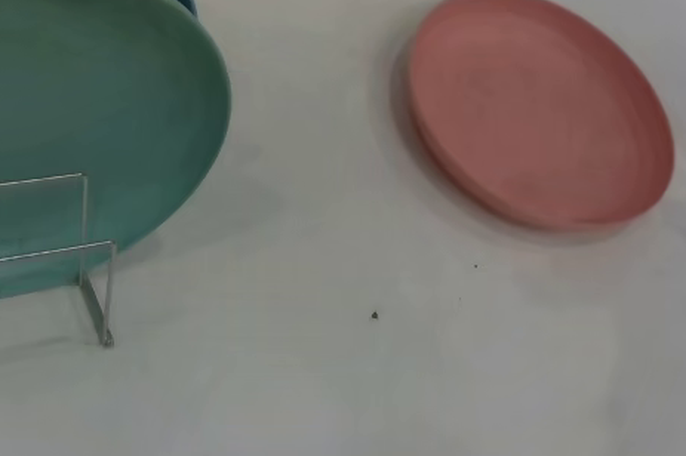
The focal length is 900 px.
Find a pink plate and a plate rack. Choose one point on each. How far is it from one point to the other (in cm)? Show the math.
Pink plate: at (540, 102), depth ≈ 63.3 cm
Plate rack: at (40, 255), depth ≈ 45.4 cm
Offset across the image ≈ 33.1 cm
Depth offset = 63.3 - 45.4 = 17.9 cm
Straight-line distance = √(offset across the image² + depth offset²) = √(33.1² + 17.9²) = 37.6 cm
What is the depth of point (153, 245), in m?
0.505
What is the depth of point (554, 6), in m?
0.658
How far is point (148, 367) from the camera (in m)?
0.471
